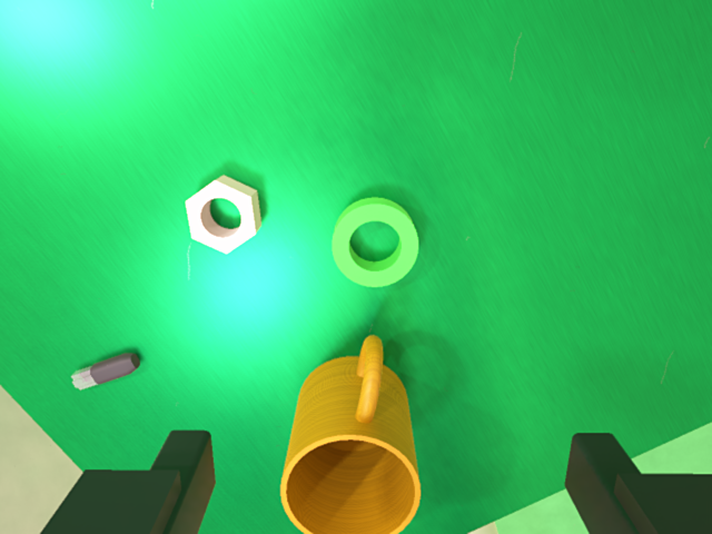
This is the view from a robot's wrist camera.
Q1. depth from camera for the surface at 224,297
I need it in inches. Roughly is fine.
A1. About 14in

Q2. Pick the nearer of the nut at 214,230 and the surface at 413,531.
A2. The nut at 214,230

Q3. What's the length of the vector from the plug at 106,371 to the nut at 214,230? I need it in inches. Roughly is fine.
A3. About 5in

